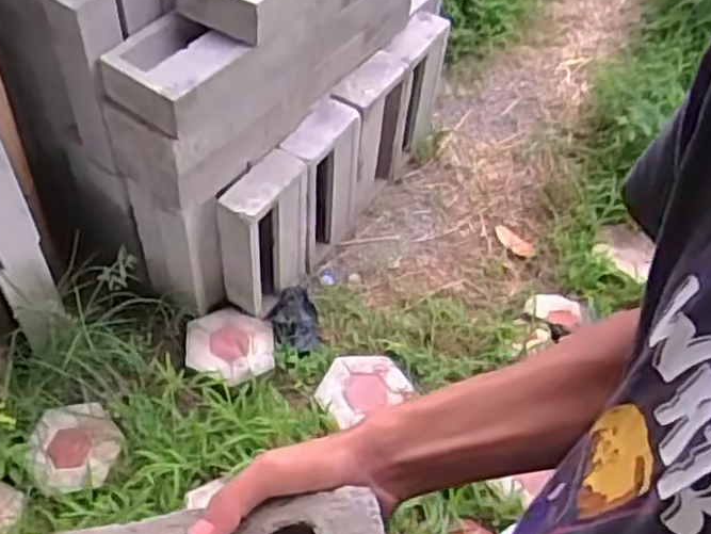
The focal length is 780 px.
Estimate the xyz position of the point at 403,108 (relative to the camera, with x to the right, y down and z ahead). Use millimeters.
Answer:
(115, -399, 1997)

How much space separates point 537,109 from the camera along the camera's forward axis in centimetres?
234.6

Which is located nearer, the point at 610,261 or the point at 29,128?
the point at 29,128

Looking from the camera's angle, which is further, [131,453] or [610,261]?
[610,261]

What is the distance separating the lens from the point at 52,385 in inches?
62.43

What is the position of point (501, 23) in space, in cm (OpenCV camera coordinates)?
(44.8, -76.2, 253.9)

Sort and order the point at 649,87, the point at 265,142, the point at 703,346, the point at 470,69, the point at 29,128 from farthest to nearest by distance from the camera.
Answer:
the point at 470,69 > the point at 649,87 > the point at 265,142 > the point at 29,128 > the point at 703,346

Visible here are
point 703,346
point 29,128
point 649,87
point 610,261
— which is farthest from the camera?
point 649,87

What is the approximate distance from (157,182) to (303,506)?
116.6cm

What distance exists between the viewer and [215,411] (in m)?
1.636

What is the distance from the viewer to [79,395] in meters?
1.618

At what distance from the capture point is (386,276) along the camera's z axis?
1.971 m

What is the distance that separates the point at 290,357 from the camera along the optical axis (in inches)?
69.68

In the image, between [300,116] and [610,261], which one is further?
[610,261]

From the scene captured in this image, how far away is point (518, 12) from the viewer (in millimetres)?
2590

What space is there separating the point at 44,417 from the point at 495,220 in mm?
1221

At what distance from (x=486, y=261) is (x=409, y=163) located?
0.378 meters

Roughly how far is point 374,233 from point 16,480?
1068mm

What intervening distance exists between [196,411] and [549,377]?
1.249 metres

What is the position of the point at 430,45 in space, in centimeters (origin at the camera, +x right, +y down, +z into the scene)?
(18.0, -55.3, 199.5)

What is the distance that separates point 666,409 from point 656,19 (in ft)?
8.101

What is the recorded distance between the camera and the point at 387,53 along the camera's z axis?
1911mm

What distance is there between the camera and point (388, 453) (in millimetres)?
481
